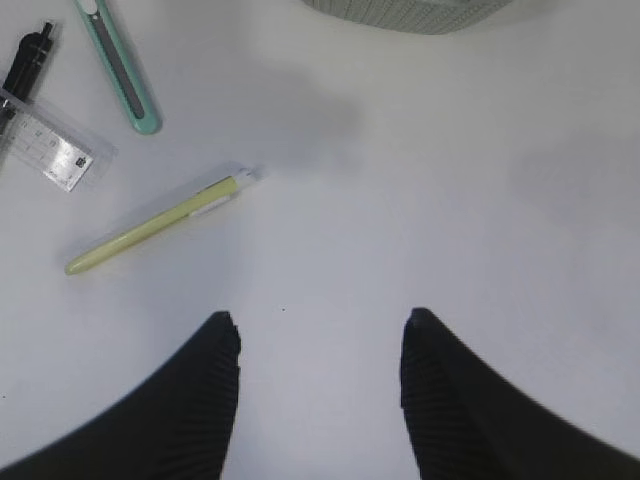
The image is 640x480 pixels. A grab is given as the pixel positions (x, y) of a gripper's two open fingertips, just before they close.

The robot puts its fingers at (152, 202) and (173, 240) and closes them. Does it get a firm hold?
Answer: Yes

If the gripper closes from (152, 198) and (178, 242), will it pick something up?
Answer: Yes

